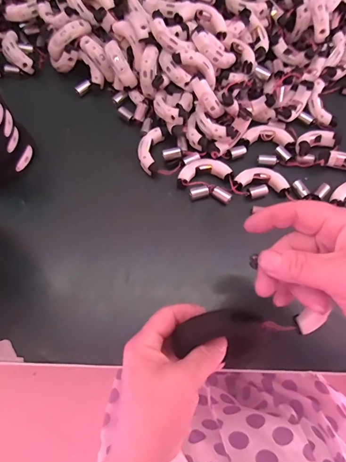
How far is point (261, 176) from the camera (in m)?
0.371
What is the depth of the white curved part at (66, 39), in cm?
41.2
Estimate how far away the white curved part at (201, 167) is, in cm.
38.3
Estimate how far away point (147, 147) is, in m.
0.386
